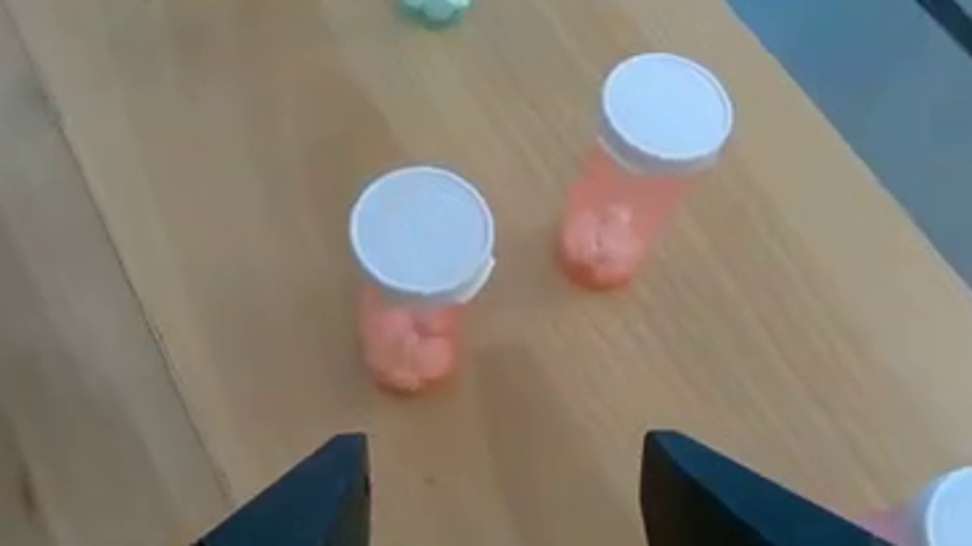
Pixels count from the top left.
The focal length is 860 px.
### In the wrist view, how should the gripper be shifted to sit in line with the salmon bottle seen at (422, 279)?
Left 0.014 m, up 0.009 m

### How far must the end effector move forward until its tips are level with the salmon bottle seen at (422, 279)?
0.048 m

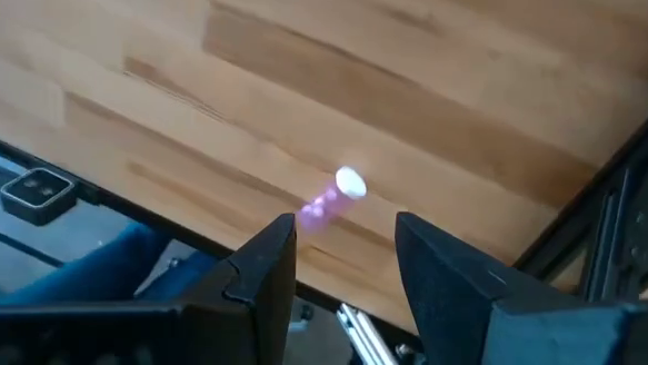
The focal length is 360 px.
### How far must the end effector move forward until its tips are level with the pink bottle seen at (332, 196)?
0.192 m

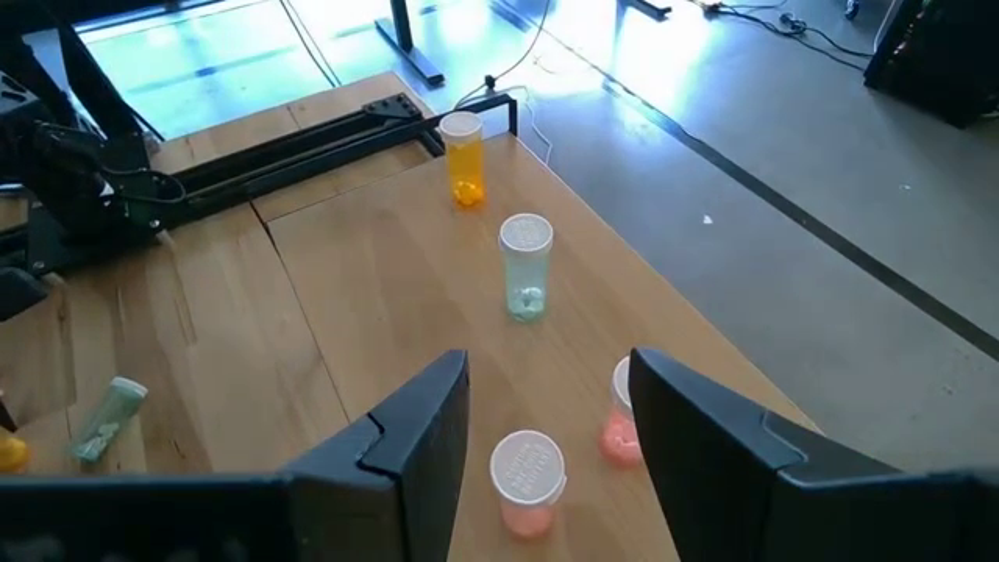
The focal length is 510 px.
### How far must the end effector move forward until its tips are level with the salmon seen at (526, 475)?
0.044 m

